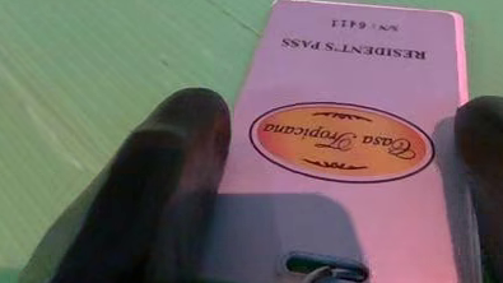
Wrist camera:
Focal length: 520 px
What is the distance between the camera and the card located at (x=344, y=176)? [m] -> 0.105 m
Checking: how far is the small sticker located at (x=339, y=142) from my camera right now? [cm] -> 11.3 cm
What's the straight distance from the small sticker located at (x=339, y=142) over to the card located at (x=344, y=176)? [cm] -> 0.9 cm
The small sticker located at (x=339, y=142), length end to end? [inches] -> 1.5 in
